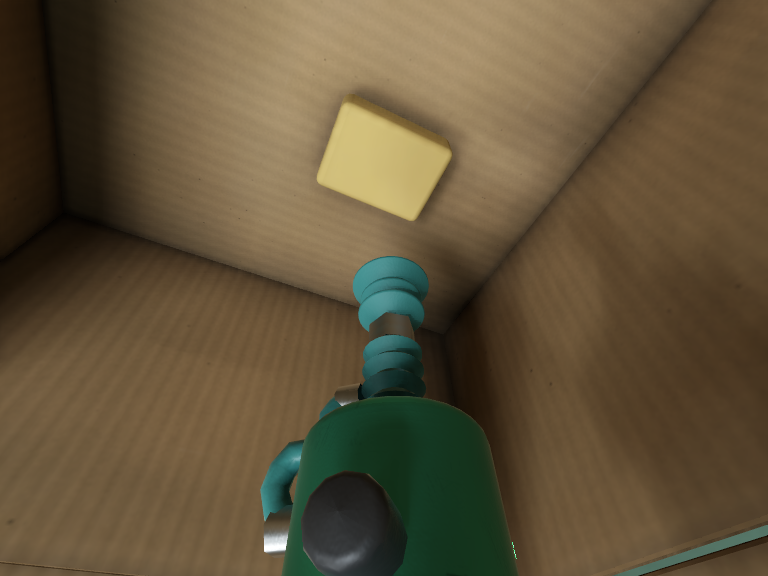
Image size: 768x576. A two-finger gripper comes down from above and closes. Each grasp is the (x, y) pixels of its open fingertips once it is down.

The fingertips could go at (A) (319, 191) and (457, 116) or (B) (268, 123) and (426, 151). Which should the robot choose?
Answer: A

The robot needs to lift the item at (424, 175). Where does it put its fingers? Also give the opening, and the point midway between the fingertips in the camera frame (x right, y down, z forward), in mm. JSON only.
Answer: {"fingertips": [[360, 206], [411, 93]], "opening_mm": 67, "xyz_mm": [0, -72, 206]}

